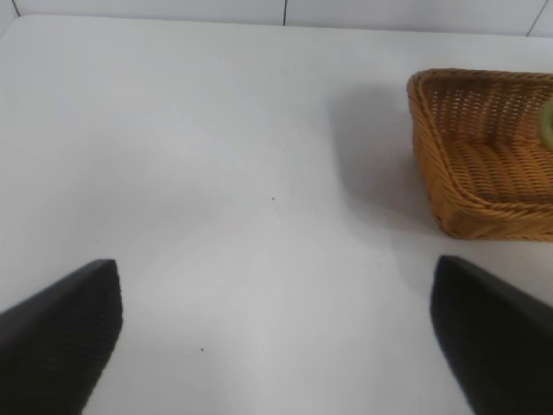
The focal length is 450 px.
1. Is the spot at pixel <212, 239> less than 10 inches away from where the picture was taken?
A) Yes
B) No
B
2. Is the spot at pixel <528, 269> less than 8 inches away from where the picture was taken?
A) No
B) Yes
A
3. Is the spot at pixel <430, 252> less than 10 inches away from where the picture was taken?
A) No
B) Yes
A
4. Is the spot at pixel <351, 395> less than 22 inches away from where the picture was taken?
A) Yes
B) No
A
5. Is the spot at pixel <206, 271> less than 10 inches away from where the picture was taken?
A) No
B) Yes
A
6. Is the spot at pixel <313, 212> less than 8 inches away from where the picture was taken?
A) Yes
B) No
B
